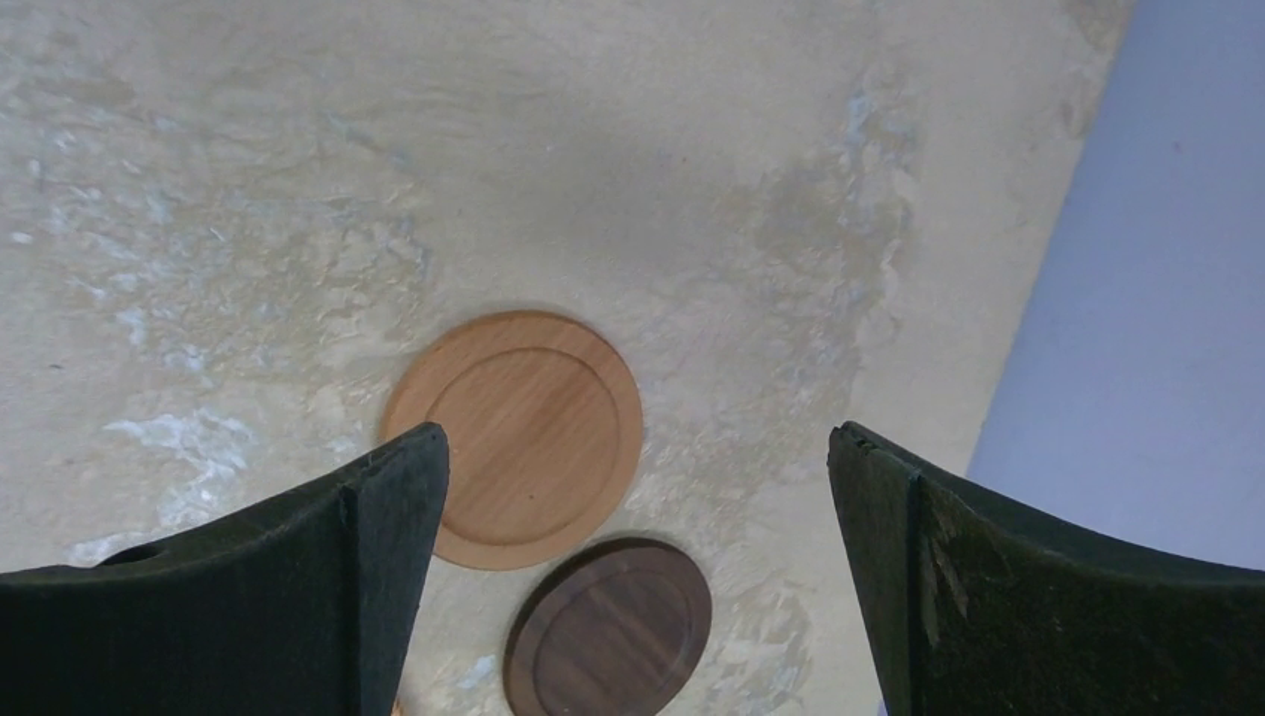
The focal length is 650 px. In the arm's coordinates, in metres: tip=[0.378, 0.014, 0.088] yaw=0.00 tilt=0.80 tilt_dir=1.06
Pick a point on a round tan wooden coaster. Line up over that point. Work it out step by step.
Round tan wooden coaster: pixel (524, 387)
Spot straight below the gripper: (539, 371)
Error right in the image ≈ -0.006 m
Error up in the image ≈ -0.004 m
Image right, in the arm's axes = (cos(yaw), sin(yaw)) = (cos(0.00), sin(0.00)) = (1.000, 0.000)
Image up, in the arm's axes = (-sin(yaw), cos(yaw)) = (0.000, 1.000)
Move = error right · image right + error up · image up = -0.006 · (1.000, 0.000) + (-0.004) · (0.000, 1.000) = (-0.006, -0.004) m
New position = tip + move = (0.378, 0.014) + (-0.006, -0.004) = (0.372, 0.010) m
Length of the move = √((-0.006)² + (-0.004)²) = 0.007 m
Already lined up (within 0.02 m)? 0.007 < 0.02, so yes
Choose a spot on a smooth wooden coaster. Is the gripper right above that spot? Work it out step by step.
Smooth wooden coaster: pixel (612, 625)
Spot straight below the gripper: (539, 371)
Error right in the image ≈ 0.026 m
Error up in the image ≈ -0.106 m
Image right, in the arm's axes = (cos(yaw), sin(yaw)) = (cos(0.00), sin(0.00)) = (1.000, 0.000)
Image up, in the arm's axes = (-sin(yaw), cos(yaw)) = (0.000, 1.000)
Move = error right · image right + error up · image up = 0.026 · (1.000, 0.000) + (-0.106) · (0.000, 1.000) = (0.026, -0.106) m
New position = tip + move = (0.378, 0.014) + (0.026, -0.106) = (0.404, -0.092) m
Length of the move = √(0.026² + (-0.106)²) = 0.109 m
Lined up (within 0.02 m)? 0.109 ≥ 0.02, so no
